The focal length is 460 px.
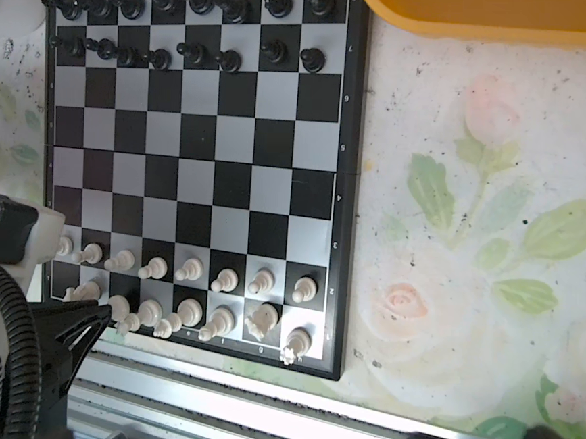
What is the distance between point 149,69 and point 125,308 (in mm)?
185

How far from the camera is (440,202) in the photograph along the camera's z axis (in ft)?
1.029

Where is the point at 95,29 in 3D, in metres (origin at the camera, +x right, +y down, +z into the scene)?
(-0.164, -0.148, 0.372)

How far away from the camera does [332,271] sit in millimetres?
328

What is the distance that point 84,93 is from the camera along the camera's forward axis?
1.255ft

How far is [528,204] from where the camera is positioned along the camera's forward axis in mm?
295

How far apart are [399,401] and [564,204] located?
0.173m

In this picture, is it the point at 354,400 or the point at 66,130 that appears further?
the point at 66,130

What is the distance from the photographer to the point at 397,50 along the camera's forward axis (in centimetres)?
31.1

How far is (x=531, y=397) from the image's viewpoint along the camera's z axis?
0.315 m

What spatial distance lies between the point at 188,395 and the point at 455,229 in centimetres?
26.0

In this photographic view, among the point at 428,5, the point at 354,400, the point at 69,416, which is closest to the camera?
the point at 428,5

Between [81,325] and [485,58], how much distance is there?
0.324 m

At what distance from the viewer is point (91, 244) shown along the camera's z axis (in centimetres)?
39.5

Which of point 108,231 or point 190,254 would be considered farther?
point 108,231

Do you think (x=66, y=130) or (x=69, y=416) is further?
(x=69, y=416)

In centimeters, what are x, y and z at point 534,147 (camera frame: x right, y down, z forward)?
(15.7, -4.4, 29.0)

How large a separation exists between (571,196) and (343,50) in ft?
0.569

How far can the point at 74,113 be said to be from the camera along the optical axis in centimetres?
38.8

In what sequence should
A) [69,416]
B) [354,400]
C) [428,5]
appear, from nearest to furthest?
[428,5] < [354,400] < [69,416]

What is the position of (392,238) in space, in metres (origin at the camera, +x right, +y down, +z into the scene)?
(0.072, 0.012, 0.328)

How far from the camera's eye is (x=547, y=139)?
28.7 cm

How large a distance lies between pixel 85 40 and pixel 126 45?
46 mm
